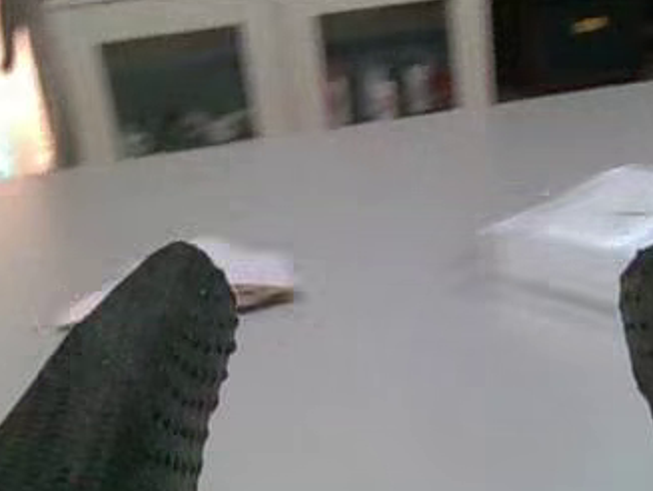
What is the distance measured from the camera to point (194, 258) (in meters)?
0.094

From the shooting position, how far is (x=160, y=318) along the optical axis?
0.264 feet

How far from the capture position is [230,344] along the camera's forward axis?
101mm

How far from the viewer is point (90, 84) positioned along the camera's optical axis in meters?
1.251

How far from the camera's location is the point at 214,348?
9.4 centimetres

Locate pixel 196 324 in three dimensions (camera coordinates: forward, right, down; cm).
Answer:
(8.6, -1.4, 0.8)

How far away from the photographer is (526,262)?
17.54 inches

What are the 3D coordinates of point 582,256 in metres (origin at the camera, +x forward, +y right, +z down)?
(0.415, 0.134, 0.006)

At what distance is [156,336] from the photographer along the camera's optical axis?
78 millimetres

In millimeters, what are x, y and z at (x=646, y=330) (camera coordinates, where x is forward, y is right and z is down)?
(96, 39, 10)

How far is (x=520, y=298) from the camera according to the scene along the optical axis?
420 mm

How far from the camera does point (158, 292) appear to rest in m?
0.085
